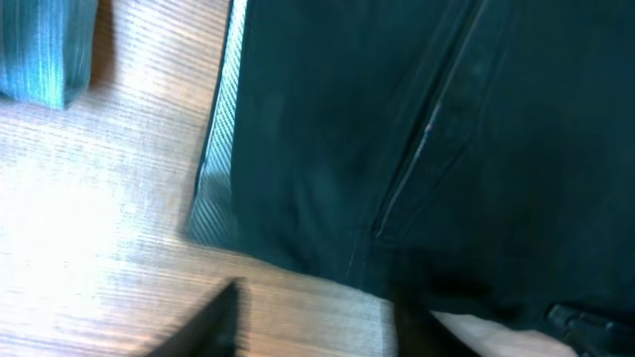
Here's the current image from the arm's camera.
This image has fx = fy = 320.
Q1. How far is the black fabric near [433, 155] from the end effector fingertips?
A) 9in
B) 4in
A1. B

